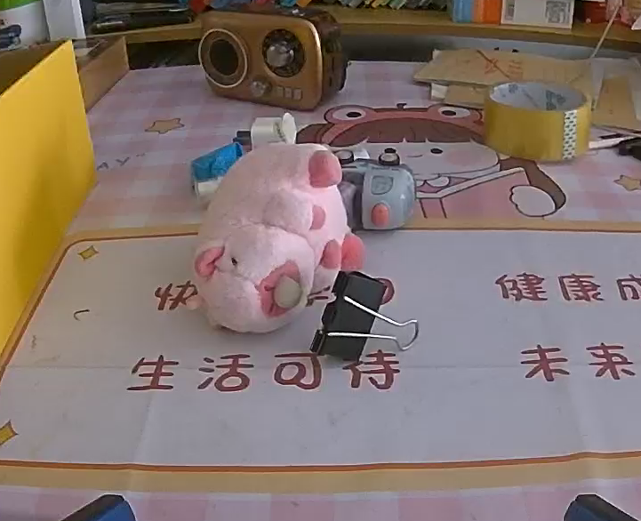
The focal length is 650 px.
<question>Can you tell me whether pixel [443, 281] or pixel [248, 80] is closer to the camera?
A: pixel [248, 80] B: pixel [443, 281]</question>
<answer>B: pixel [443, 281]</answer>
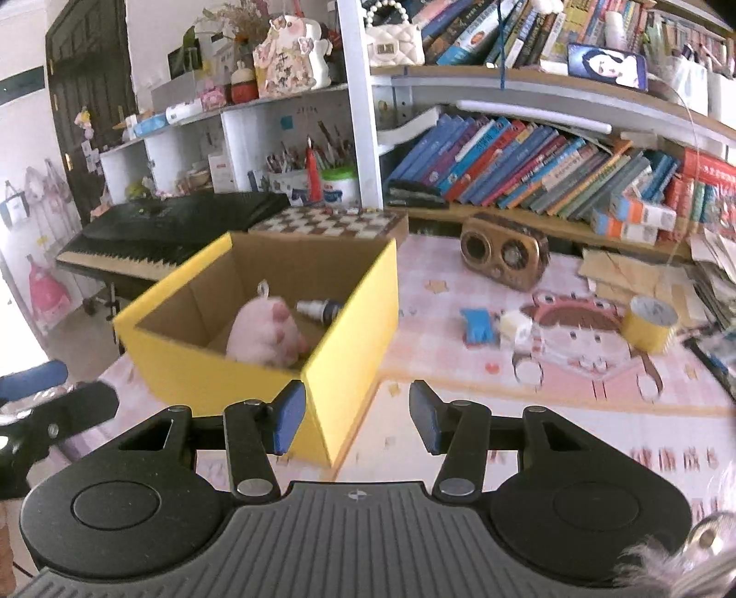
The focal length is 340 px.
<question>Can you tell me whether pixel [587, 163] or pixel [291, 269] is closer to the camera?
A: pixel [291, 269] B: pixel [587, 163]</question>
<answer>A: pixel [291, 269]</answer>
